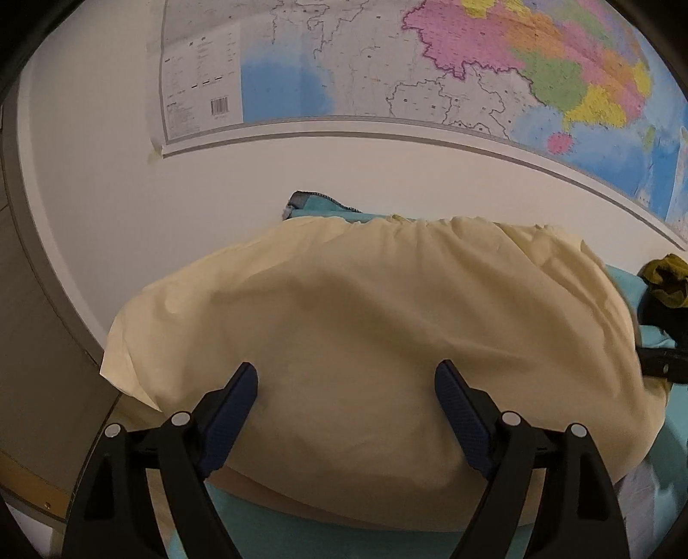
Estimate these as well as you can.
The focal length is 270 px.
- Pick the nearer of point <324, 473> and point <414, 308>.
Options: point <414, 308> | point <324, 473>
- point <324, 473>
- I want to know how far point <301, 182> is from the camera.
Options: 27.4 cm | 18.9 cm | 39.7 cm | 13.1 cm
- 27.4 cm
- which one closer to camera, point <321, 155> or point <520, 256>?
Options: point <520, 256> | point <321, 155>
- point <520, 256>
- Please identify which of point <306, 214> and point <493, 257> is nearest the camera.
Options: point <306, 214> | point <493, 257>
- point <493, 257>
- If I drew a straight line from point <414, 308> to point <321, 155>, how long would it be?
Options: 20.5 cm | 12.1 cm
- 20.5 cm
